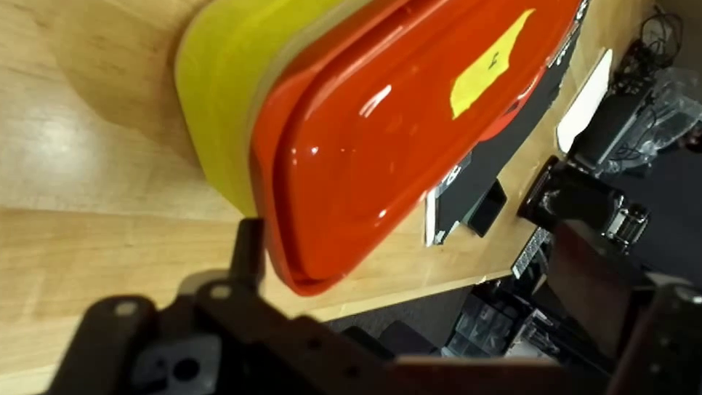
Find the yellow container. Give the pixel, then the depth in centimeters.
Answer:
[236, 62], 17.1 centimeters

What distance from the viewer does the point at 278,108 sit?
0.144 m

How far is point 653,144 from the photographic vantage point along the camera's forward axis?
1107 millimetres

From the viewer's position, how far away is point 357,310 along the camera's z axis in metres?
0.536

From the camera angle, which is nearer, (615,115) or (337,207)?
(337,207)

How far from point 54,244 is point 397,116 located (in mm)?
144

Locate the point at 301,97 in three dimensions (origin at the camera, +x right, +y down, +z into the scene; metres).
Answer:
(-0.014, -0.028, 0.149)

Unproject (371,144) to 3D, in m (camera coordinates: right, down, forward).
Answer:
(0.007, -0.019, 0.187)

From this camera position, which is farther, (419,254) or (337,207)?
(419,254)

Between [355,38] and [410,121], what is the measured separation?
5.6cm

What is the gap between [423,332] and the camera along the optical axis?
180.63 inches

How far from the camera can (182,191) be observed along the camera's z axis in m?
0.253

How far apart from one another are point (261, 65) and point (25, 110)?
8.1cm

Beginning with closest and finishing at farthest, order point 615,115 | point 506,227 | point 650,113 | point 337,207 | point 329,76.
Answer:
1. point 329,76
2. point 337,207
3. point 506,227
4. point 615,115
5. point 650,113

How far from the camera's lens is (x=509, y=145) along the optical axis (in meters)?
0.629

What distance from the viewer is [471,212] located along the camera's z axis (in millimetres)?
651

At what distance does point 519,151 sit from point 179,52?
0.618 m

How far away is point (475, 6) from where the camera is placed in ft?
0.641

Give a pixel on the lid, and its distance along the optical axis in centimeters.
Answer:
(374, 157), 19.4 centimeters
